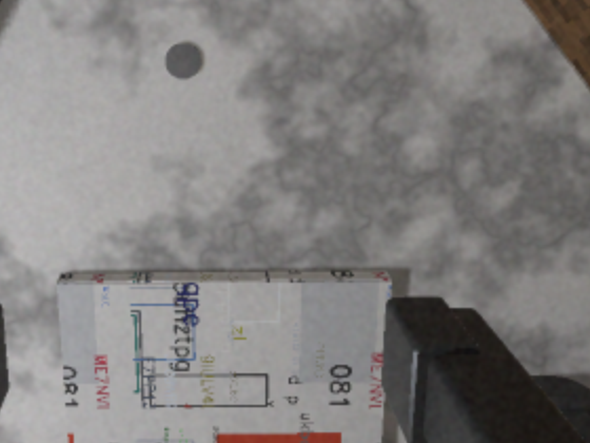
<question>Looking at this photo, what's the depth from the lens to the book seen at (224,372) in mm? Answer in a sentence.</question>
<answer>The book seen at (224,372) sits about 389 mm away.</answer>
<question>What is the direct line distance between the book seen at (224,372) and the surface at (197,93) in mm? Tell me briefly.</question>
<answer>About 156 mm.</answer>
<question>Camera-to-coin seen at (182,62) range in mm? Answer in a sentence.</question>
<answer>The coin seen at (182,62) sits about 328 mm away.</answer>
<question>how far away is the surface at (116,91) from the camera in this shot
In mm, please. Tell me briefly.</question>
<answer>Maybe 331 mm.</answer>
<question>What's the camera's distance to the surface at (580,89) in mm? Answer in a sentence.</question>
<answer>Its depth is about 364 mm.</answer>
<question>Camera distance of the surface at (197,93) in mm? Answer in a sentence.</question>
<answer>Its depth is about 337 mm.</answer>
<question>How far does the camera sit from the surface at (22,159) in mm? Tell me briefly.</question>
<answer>Around 338 mm.</answer>
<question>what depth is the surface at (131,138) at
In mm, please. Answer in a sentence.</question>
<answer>It's 342 mm away.</answer>
